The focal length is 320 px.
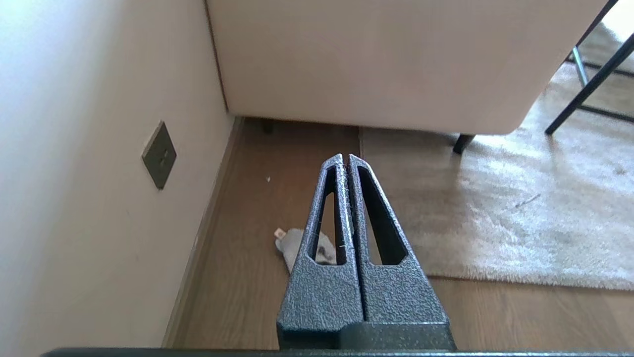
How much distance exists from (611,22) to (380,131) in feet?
5.91

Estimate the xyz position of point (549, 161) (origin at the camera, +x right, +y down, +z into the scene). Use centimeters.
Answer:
(80.2, -7.5, 110.3)

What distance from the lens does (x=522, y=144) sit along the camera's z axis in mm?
1149

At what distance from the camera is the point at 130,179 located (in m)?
0.46

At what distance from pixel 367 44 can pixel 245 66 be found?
0.999 feet

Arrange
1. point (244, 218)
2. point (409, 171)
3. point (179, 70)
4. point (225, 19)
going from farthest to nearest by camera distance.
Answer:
point (409, 171) > point (244, 218) > point (225, 19) > point (179, 70)

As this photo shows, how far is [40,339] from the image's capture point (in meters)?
0.33

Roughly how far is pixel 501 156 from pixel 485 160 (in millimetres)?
69

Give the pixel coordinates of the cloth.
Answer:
[292,243]

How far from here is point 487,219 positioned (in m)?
0.93

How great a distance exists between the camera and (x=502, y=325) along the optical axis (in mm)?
759

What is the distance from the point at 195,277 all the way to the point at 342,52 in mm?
627

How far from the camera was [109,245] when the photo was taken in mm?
426

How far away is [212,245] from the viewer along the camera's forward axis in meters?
0.84

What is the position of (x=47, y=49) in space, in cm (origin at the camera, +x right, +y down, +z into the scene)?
(-25.2, -12.6, 30.3)

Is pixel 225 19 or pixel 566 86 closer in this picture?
pixel 225 19

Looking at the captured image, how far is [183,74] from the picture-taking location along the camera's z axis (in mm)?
615

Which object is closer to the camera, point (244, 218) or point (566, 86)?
point (244, 218)
